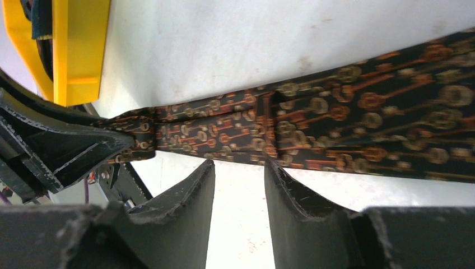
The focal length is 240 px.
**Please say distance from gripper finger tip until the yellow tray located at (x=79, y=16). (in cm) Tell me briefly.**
27.9 centimeters in a straight line.

